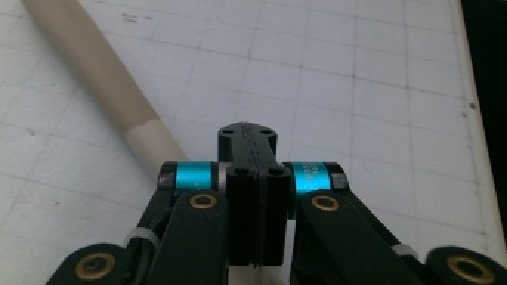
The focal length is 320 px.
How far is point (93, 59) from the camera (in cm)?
13.3
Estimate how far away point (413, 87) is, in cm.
14.0
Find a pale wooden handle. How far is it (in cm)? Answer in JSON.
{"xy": [73, 33], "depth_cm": 13.9}
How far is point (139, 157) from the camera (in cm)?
12.0
